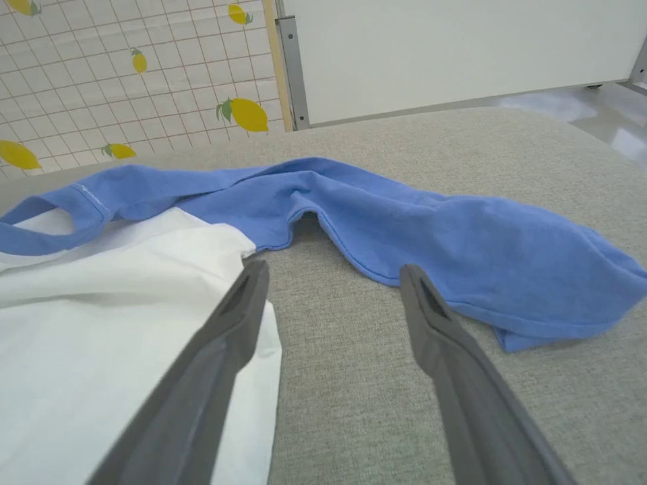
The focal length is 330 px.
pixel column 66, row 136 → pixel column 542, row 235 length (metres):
0.98
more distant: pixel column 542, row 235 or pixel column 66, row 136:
pixel column 66, row 136
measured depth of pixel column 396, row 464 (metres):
0.12
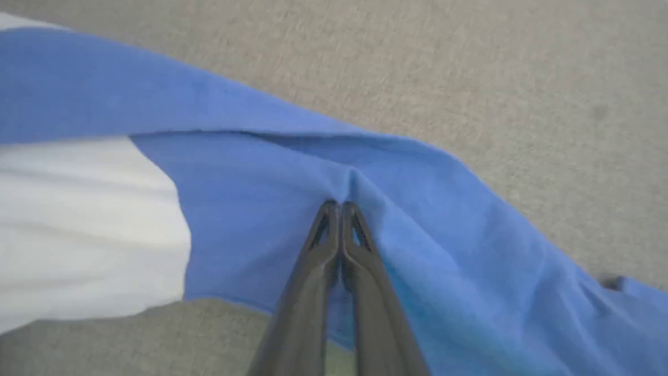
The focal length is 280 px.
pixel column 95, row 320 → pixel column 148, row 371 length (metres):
0.03
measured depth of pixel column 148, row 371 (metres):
0.10
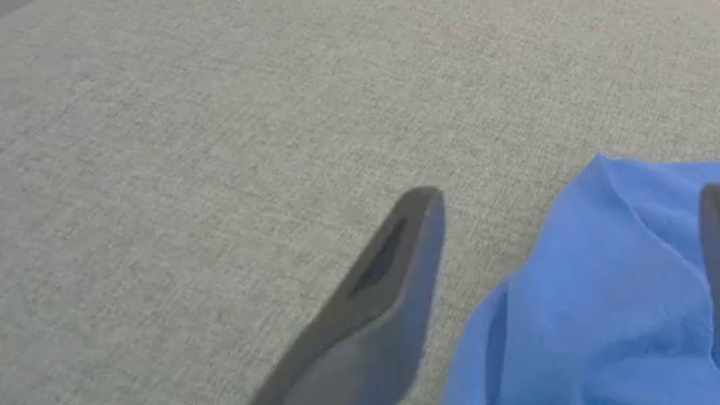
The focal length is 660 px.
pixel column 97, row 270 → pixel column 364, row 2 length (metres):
0.17
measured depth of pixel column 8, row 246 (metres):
0.22
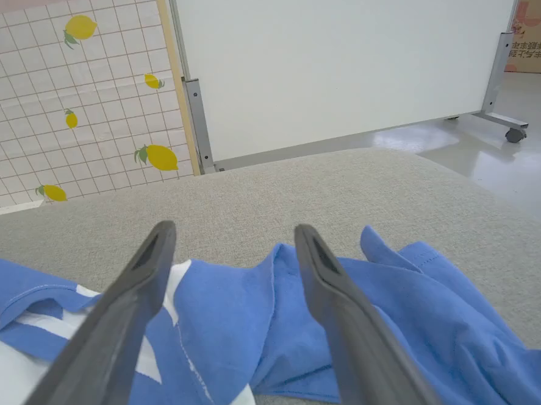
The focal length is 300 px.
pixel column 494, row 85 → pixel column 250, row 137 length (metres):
0.97
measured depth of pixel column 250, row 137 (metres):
1.08
